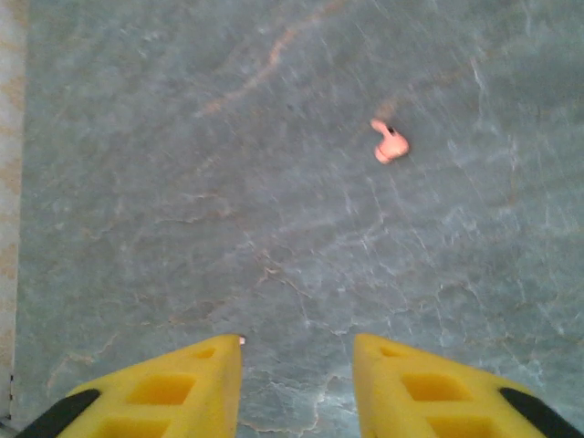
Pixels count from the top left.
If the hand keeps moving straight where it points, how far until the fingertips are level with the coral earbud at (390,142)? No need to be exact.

16 centimeters

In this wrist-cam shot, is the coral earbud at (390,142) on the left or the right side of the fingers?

right

